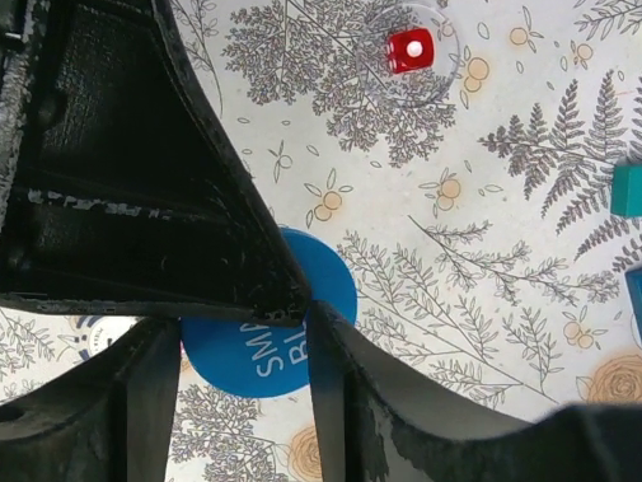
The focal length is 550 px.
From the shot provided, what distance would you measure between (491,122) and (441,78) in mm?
35

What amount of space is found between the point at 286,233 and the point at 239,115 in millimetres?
149

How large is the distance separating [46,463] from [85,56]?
80mm

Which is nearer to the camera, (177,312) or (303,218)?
(177,312)

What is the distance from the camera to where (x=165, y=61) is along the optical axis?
10.4cm

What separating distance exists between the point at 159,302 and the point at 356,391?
58mm

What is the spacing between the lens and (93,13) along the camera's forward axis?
0.10m

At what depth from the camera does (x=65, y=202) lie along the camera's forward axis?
0.342 feet

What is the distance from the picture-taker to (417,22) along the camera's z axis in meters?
0.27

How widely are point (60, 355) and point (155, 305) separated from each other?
20.1 centimetres

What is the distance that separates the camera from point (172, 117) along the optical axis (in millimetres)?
113

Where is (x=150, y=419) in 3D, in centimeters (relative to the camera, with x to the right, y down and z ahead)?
(-3.1, 3.2, 9.5)

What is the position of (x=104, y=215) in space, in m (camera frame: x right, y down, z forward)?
(-0.047, -0.006, 0.114)

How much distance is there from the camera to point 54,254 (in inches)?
4.35

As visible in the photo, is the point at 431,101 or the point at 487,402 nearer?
the point at 431,101

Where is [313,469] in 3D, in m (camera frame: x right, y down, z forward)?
(-0.005, 0.133, 0.319)

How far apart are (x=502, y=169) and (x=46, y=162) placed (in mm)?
243

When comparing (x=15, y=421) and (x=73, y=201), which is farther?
(x=73, y=201)

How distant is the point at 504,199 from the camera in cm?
29.9

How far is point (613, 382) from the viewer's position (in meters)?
0.33

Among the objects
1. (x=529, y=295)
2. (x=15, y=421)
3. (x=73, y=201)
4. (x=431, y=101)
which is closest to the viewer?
(x=15, y=421)

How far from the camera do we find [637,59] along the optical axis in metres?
0.29

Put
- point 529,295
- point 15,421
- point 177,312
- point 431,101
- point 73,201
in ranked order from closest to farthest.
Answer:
point 15,421
point 73,201
point 177,312
point 431,101
point 529,295
